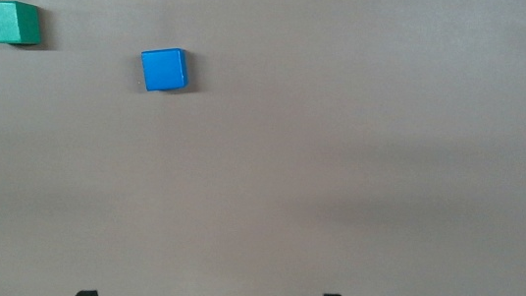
[request] To grab the small blue cube @ <164, 64> from the side while staying clear of the block @ <7, 22>, approach from its right or left side, camera's view?
[reply] right
[request] Supposing the image were spun a quarter turn twice, would the block @ <7, 22> lie to the right or left of the small blue cube @ <164, 64>?
[reply] right
